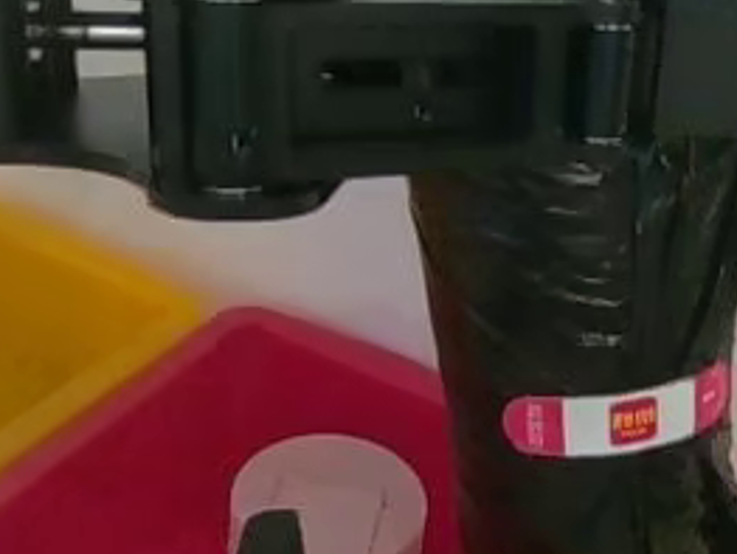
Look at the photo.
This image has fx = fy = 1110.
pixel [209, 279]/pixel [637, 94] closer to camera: pixel [637, 94]
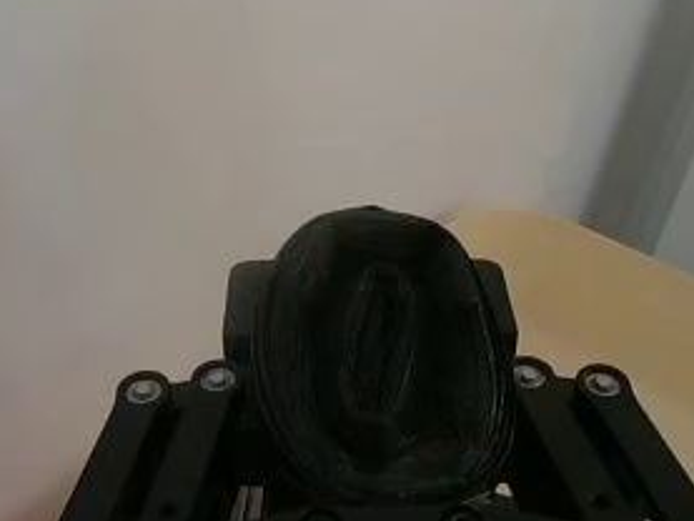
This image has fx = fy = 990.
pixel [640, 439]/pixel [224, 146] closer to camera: pixel [640, 439]
